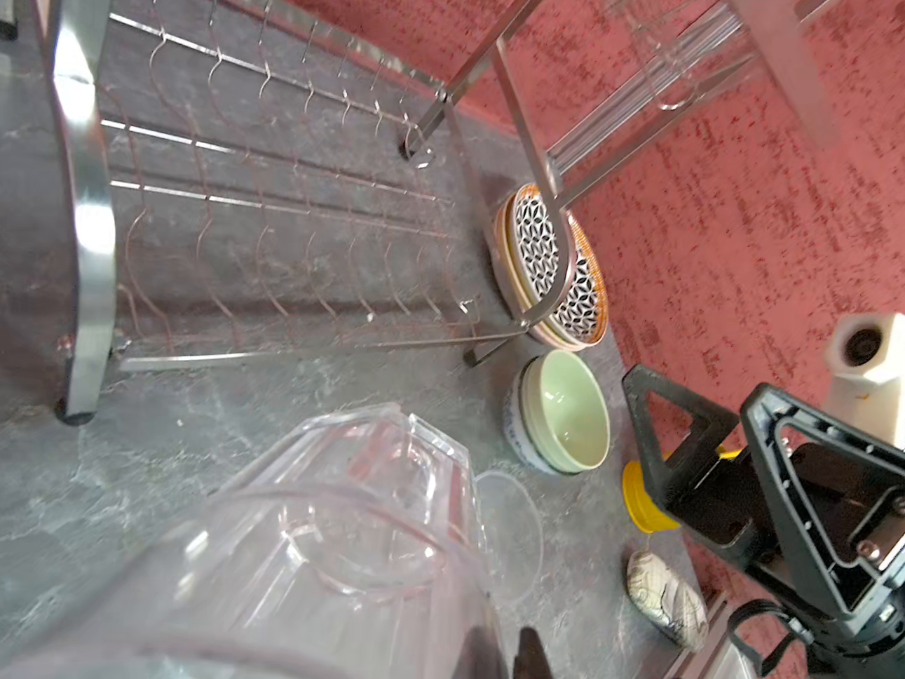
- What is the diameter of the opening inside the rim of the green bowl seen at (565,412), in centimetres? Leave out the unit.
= 11
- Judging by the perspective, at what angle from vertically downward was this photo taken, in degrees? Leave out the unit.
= 48
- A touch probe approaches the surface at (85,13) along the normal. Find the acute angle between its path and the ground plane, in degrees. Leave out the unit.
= 1
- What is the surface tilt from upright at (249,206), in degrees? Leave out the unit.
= 88
